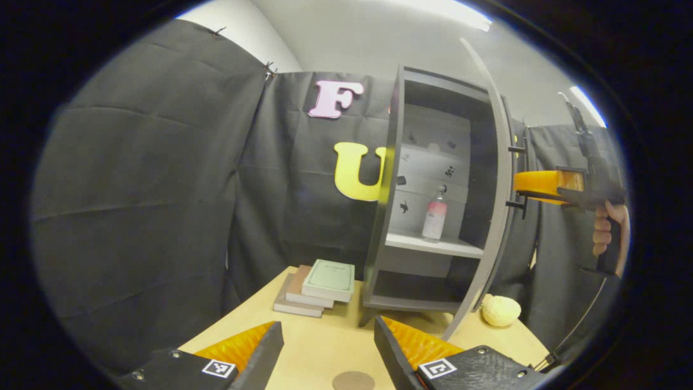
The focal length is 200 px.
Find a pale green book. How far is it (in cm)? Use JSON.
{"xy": [328, 284], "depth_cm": 72.1}
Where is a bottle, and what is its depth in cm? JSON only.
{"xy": [438, 206], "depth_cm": 58.5}
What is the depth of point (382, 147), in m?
1.01
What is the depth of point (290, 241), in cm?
110.7
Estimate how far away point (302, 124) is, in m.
1.06
